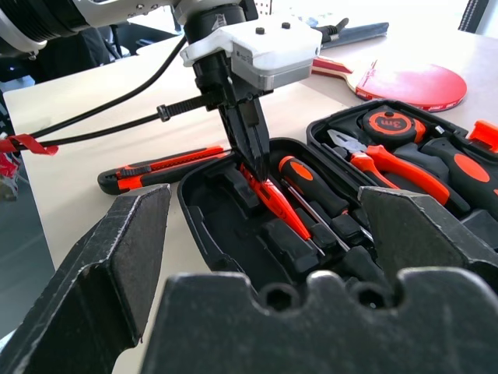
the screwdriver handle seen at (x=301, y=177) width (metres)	0.02
